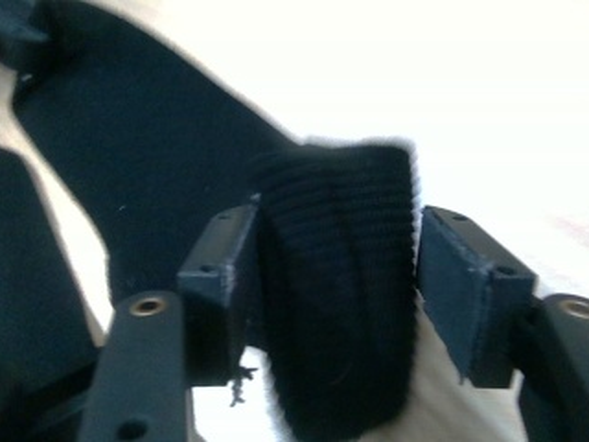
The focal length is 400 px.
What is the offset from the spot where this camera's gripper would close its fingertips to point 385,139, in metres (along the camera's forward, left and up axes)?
(0.042, -0.026, 0.038)

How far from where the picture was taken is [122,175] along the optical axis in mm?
175

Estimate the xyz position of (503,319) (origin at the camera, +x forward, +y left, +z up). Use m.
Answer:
(0.070, -0.037, -0.017)

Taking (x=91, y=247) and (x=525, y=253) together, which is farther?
(x=91, y=247)

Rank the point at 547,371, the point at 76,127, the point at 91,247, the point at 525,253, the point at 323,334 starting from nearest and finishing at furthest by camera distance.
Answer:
the point at 547,371
the point at 323,334
the point at 525,253
the point at 91,247
the point at 76,127

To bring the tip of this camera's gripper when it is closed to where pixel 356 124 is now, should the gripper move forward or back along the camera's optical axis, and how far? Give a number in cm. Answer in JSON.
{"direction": "forward", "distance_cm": 4.9}

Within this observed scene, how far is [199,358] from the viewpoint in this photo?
0.07 metres

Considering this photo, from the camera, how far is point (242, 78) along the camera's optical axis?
0.619ft

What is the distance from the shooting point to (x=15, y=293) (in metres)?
0.16

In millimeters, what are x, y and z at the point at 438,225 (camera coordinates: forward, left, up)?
(90, -32, -1)

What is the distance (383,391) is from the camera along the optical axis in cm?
9.5

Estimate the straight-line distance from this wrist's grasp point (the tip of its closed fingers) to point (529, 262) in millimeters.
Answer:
64

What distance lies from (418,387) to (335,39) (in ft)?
0.50

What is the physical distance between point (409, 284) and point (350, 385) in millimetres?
28

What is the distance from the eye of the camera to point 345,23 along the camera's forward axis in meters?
0.19

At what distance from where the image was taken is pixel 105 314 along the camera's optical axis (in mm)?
144

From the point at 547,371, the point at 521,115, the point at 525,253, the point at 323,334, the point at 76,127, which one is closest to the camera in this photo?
the point at 547,371

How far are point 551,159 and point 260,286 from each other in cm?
10.9

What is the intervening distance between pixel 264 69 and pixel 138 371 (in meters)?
0.16

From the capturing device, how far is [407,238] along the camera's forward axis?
0.10 meters

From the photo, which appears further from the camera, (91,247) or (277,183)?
(91,247)

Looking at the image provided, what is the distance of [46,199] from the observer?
184 mm

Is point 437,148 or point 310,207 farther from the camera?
point 437,148

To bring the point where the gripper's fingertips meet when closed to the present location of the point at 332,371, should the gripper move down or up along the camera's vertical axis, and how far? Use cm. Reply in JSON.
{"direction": "down", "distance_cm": 3.0}

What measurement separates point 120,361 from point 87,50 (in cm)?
20.9

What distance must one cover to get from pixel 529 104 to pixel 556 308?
10.7 centimetres

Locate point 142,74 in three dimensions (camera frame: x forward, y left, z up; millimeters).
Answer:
(199, 76, 73)
